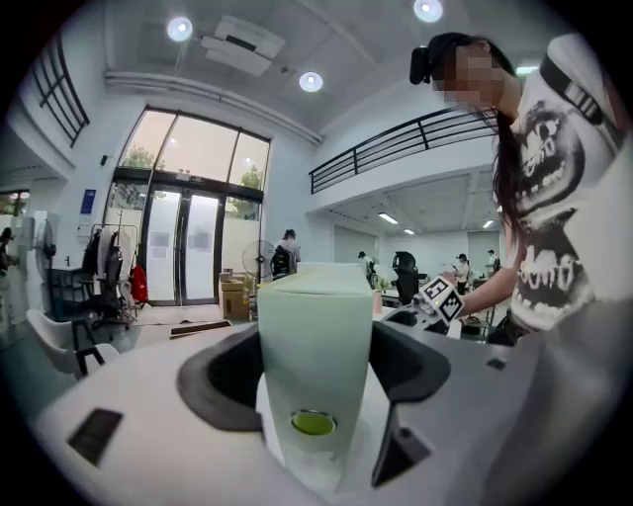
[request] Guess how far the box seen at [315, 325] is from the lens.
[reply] About 10.5 cm.
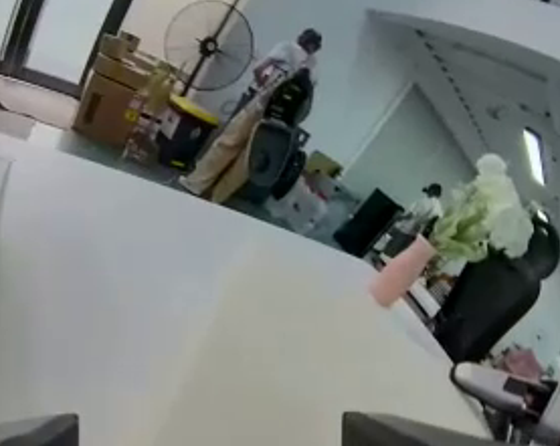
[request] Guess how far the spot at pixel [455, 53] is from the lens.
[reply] About 323.6 cm.
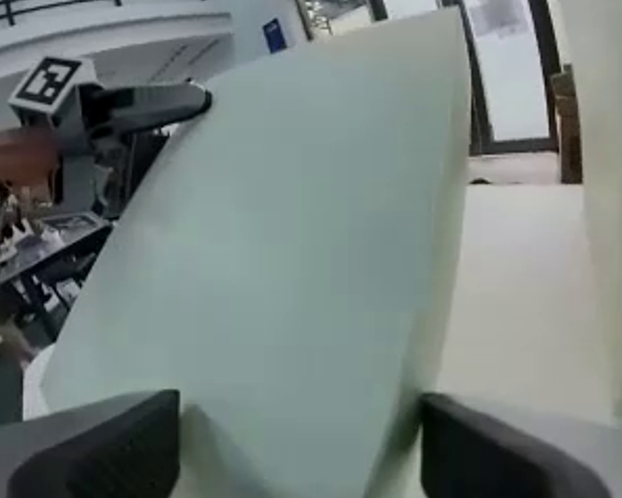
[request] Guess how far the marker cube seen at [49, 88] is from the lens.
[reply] About 20.2 cm.
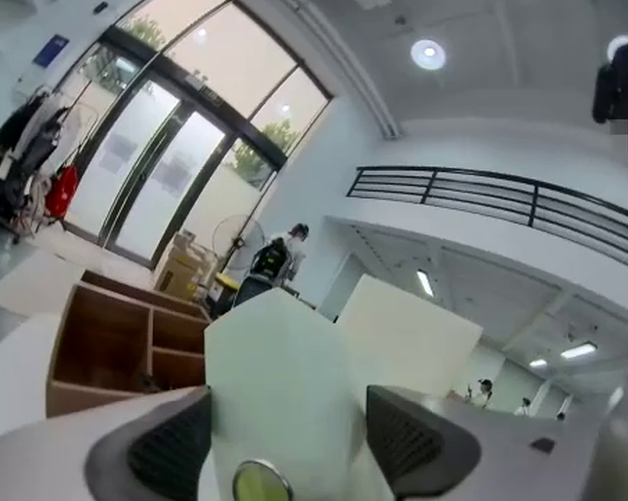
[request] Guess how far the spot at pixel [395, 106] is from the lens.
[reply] About 405.0 cm.
